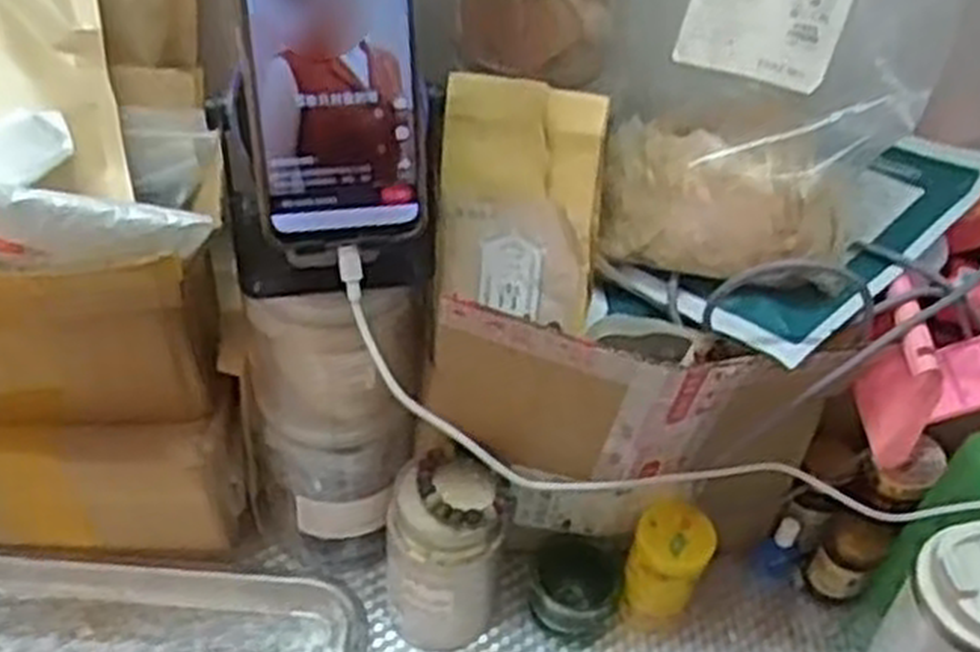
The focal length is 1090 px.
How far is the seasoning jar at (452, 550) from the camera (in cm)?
69.8
